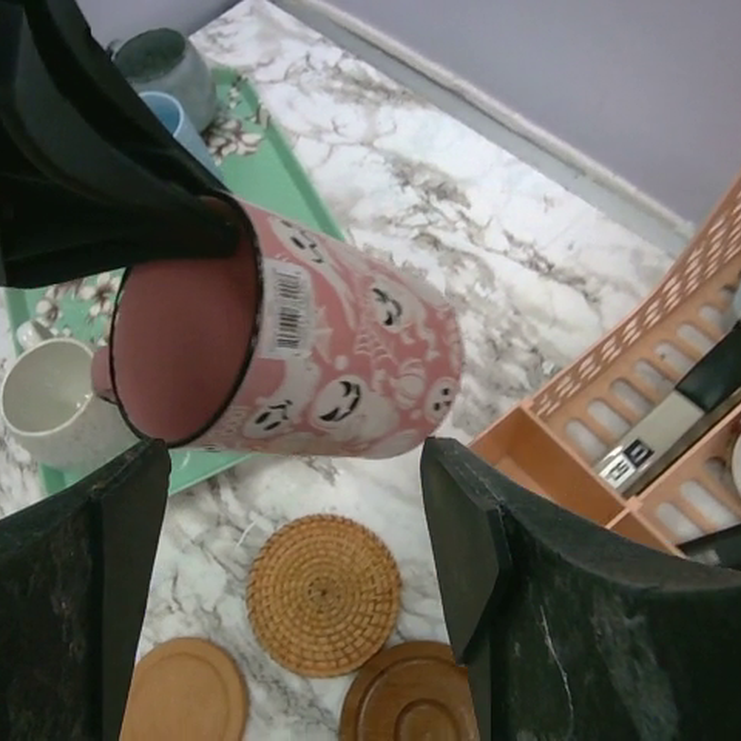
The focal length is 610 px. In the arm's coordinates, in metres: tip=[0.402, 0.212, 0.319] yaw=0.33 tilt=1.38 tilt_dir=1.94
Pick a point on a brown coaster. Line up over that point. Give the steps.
Brown coaster: at (324, 587)
Going straight down, the gripper lands at: (382, 609)
Offset right in the image ≈ -0.039 m
Offset up in the image ≈ 0.016 m
Image right, in the arm's axes = (cos(yaw), sin(yaw)) = (cos(0.33), sin(0.33)) = (0.946, 0.324)
Image up, in the arm's axes = (-sin(yaw), cos(yaw)) = (-0.324, 0.946)
Move = offset right × image right + offset up × image up = -0.039 × (0.946, 0.324) + 0.016 × (-0.324, 0.946) = (-0.042, 0.003) m
New position = tip + move = (0.402, 0.212) + (-0.042, 0.003) = (0.360, 0.215) m
Length of the move = √((-0.042)² + 0.003²) = 0.042 m
Lined up before moving (within 0.02 m)? 0.042 ≥ 0.02, so no
